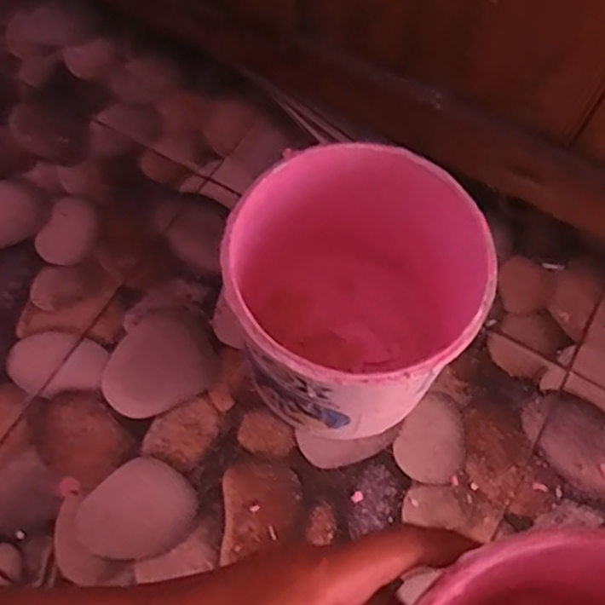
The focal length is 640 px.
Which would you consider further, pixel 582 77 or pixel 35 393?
pixel 35 393

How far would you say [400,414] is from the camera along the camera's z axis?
1.880 feet

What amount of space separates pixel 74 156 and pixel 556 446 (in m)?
0.55

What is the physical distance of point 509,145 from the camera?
0.51 metres

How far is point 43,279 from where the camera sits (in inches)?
24.47

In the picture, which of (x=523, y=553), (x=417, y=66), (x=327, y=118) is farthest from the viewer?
(x=327, y=118)

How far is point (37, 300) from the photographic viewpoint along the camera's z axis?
608 millimetres

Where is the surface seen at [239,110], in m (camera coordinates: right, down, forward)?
(-0.069, -0.209, 0.700)

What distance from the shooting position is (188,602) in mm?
252

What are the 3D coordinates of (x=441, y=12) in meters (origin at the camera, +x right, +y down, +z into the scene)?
(0.098, -0.203, 0.451)

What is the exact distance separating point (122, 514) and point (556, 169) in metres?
0.45

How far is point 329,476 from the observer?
55.3 cm

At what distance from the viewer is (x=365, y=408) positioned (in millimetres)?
472

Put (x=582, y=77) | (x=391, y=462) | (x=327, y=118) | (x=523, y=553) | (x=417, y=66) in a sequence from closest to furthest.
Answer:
(x=523, y=553) < (x=582, y=77) < (x=417, y=66) < (x=391, y=462) < (x=327, y=118)

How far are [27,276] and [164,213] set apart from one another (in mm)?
145

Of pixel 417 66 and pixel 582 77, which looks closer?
pixel 582 77

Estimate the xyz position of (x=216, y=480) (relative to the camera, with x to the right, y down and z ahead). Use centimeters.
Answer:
(-7.3, 15.2, 54.9)

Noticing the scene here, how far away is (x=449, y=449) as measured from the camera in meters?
0.56

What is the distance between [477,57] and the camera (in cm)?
46.2

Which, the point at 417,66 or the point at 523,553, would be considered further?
the point at 417,66

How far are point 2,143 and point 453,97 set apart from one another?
1.548ft

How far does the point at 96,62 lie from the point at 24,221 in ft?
0.68

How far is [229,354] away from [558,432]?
0.990 ft
